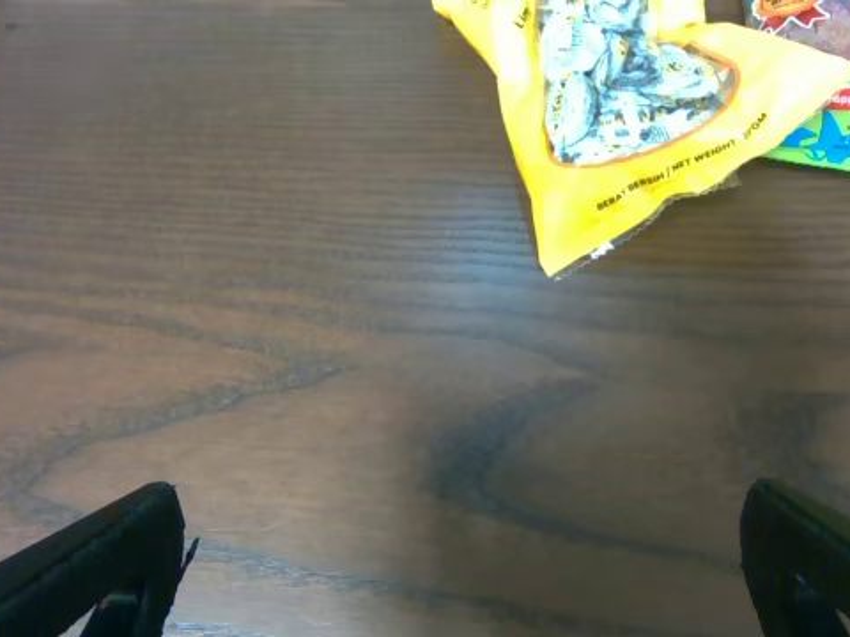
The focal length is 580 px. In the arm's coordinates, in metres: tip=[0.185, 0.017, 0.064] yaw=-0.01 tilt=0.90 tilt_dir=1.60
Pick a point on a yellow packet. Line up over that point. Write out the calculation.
Yellow packet: at (649, 96)
Where the gripper would land: (465, 561)
Offset right in the image ≈ 0.061 m
Offset up in the image ≈ 0.137 m
Image right, in the arm's axes = (cos(yaw), sin(yaw)) = (cos(-0.01), sin(-0.01)) = (1.000, -0.010)
Image up, in the arm's axes = (-sin(yaw), cos(yaw)) = (0.010, 1.000)
Move = offset right × image right + offset up × image up = 0.061 × (1.000, -0.010) + 0.137 × (0.010, 1.000) = (0.062, 0.136) m
Goal = tip + move = (0.185, 0.017) + (0.062, 0.136) = (0.247, 0.153) m
Length of the move = √(0.062² + 0.136²) = 0.149 m
Lined up before the move (within 0.02 m)? 0.149 ≥ 0.02, so no
